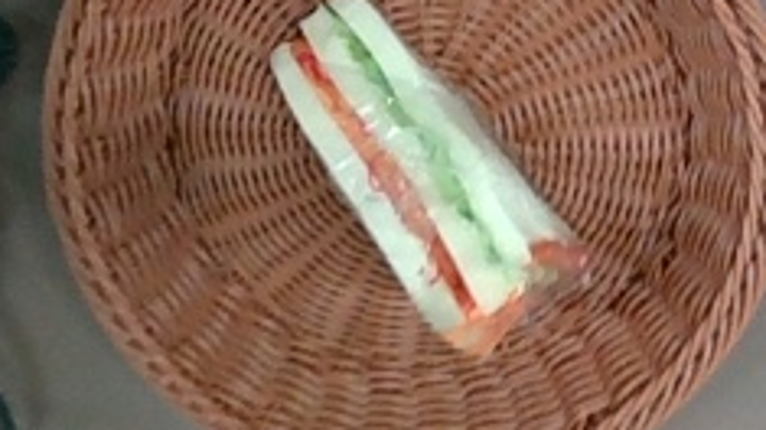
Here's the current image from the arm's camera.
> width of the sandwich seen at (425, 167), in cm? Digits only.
5.3
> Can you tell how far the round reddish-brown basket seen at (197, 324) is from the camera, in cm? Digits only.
53.3
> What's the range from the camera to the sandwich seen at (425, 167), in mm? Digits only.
448
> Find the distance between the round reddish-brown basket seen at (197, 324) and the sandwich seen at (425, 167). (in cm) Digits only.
15.2
